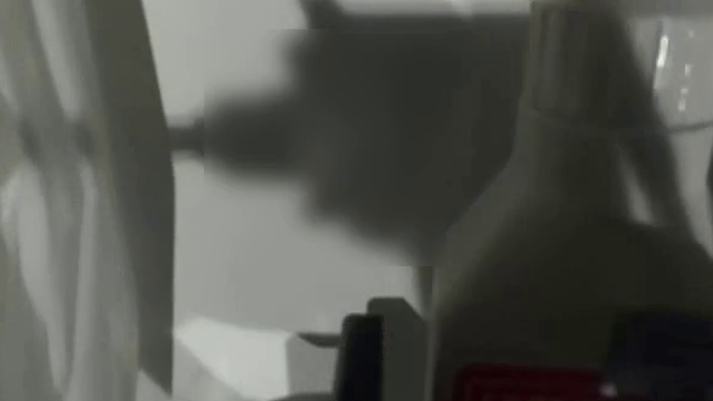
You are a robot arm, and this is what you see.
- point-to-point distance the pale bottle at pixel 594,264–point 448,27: 53 mm.
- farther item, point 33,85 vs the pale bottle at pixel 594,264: Point 33,85.
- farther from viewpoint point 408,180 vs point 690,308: Point 408,180.
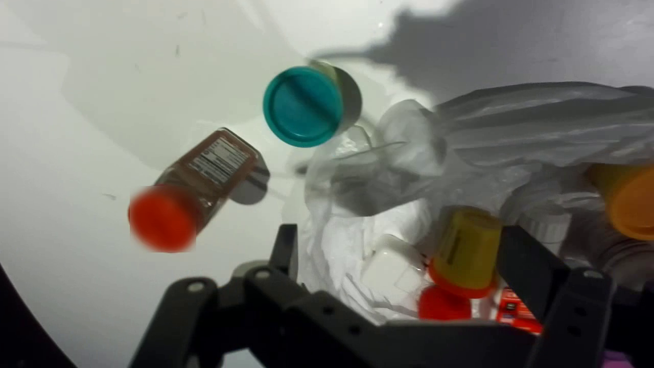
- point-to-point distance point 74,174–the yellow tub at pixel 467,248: 376 mm.
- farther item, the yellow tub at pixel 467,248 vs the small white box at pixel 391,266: The small white box.
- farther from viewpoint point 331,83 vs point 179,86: Point 179,86.
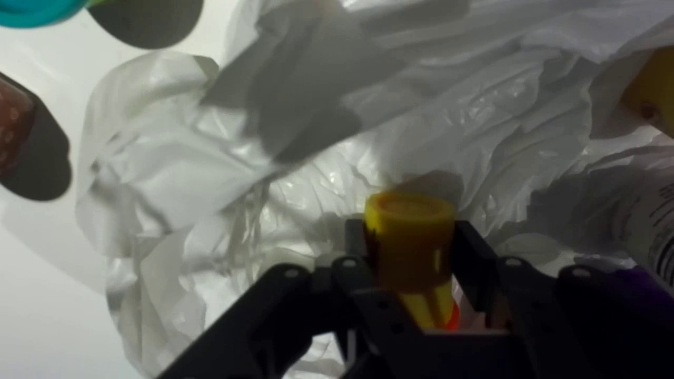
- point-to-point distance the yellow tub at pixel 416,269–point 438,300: 17 mm.
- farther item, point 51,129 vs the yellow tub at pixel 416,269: Point 51,129.
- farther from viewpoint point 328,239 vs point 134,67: Point 328,239.
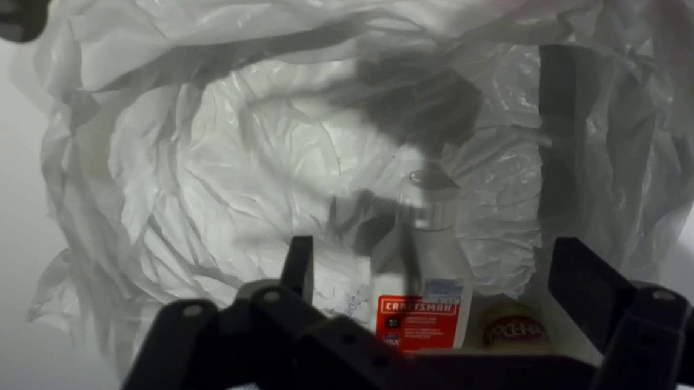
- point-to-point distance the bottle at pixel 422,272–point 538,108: 103 mm.
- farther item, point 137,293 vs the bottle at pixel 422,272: Point 137,293.
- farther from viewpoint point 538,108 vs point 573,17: Point 538,108.
